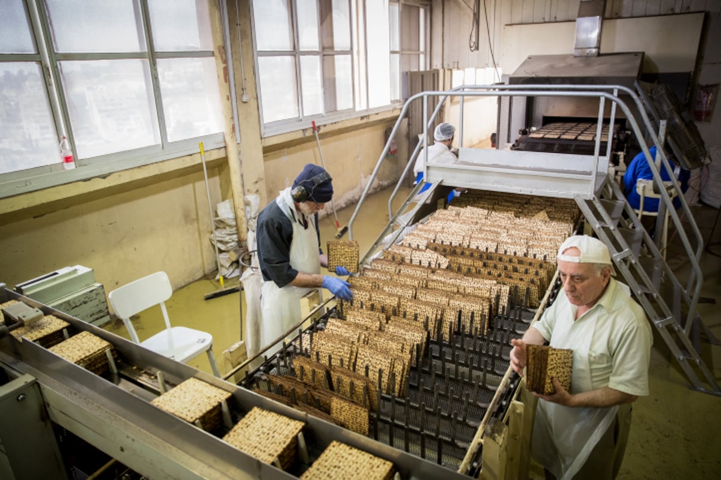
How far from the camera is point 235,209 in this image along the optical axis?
6.28m

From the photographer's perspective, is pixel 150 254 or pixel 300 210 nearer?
pixel 300 210

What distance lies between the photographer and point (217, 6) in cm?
552

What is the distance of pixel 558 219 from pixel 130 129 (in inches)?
178

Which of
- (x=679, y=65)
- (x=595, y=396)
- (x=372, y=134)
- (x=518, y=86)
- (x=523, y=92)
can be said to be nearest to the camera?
(x=595, y=396)

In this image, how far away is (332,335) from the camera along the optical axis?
2.39 metres

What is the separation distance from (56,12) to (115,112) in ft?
3.31

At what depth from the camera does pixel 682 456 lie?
3.38 metres

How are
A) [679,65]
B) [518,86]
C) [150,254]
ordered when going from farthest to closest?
[679,65] → [150,254] → [518,86]

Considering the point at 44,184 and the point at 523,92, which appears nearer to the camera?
the point at 523,92

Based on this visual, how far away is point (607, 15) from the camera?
7805 millimetres

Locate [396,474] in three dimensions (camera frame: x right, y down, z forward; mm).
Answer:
(98, 630, 1243)

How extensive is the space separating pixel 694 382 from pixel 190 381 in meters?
4.29

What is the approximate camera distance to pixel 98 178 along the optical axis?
15.3ft

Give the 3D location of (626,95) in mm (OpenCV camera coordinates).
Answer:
(3661, -1998, 6375)

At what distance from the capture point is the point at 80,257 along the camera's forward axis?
16.0 ft

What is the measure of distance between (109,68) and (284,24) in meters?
2.87

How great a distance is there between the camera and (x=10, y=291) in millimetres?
2170

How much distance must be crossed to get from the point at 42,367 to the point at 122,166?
12.2 feet

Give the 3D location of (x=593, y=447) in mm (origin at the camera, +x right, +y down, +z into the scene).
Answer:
(1189, 1060, 2363)

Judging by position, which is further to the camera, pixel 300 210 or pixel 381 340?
pixel 300 210

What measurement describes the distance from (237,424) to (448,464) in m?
0.88

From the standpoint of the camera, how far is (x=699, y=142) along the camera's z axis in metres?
6.04
